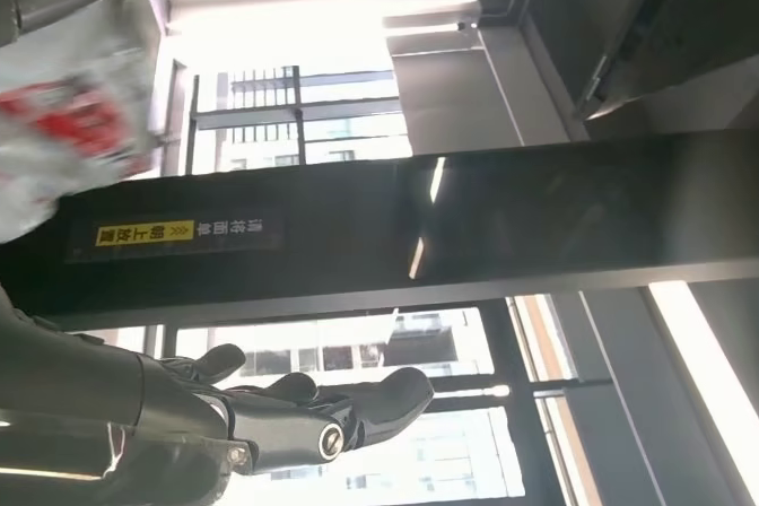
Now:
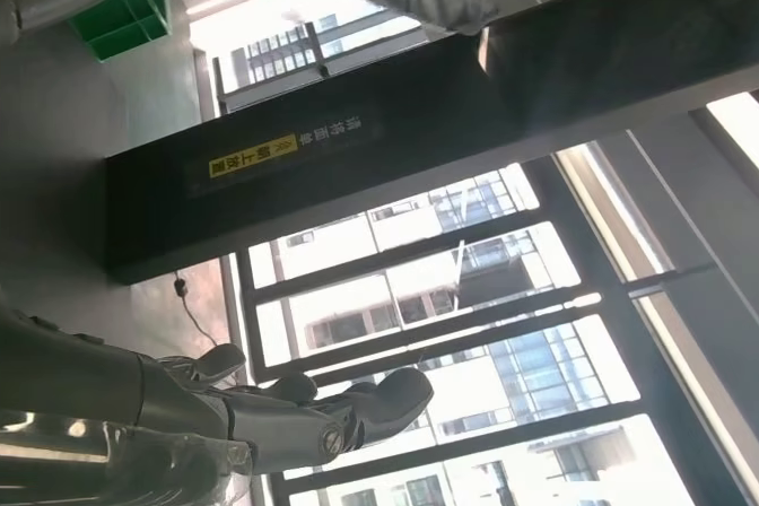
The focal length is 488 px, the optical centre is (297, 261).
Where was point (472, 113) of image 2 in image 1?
[371, 246]
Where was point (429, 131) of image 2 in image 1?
[325, 254]
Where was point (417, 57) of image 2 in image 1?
[335, 172]
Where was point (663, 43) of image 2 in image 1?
[558, 224]
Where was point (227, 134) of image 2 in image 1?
[129, 203]
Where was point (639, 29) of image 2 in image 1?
[541, 204]
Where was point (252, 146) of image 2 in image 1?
[148, 222]
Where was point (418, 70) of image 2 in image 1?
[332, 187]
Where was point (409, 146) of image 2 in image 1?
[302, 265]
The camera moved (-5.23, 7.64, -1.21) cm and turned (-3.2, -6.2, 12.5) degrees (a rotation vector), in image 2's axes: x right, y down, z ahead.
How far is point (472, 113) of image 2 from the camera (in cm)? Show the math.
In image 1: (371, 246)
Lens distortion: small
Corrected for the turn = (371, 246) rotated by (3.2, 6.2, -12.5) degrees = (418, 196)
Shift in y = 196 - 113 = 83 px
Pixels from centre = 196 - 261 = -65 px
Depth = (focal length * move down - pixels from centre * move ahead) / shift = (488 * 7.64 - (-65) * (-1.21)) / 83 = (3728.32 - 78.65) / 83 = 3649.67 / 83 = 44.0 cm
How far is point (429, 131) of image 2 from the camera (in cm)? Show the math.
In image 1: (325, 254)
Lens distortion: small
Corrected for the turn = (325, 254) rotated by (3.2, 6.2, -12.5) degrees = (373, 215)
Shift in y = 215 - 131 = 84 px
Pixels from centre = 215 - 261 = -46 px
Depth = (focal length * move down - pixels from centre * move ahead) / shift = (488 * 7.64 - (-46) * (-1.21)) / 84 = (3728.32 - 55.66) / 84 = 3672.66 / 84 = 43.7 cm
